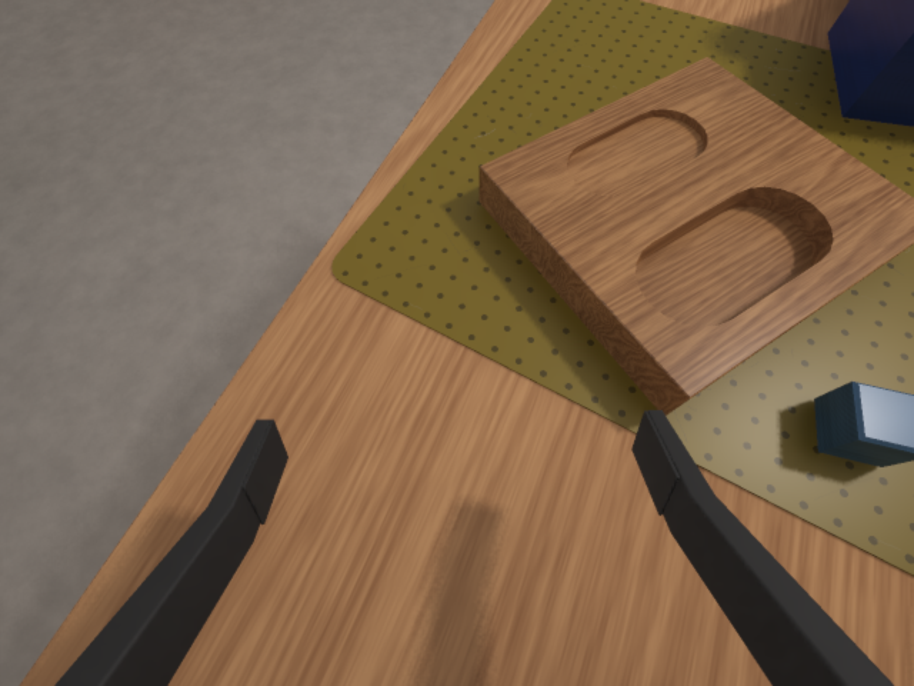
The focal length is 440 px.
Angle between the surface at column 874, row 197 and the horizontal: 0°
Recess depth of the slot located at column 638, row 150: 0.5 cm
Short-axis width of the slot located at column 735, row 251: 4.6 cm
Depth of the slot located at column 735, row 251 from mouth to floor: 1.3 cm
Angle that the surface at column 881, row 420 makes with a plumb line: 90°
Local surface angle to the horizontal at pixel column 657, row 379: 90°
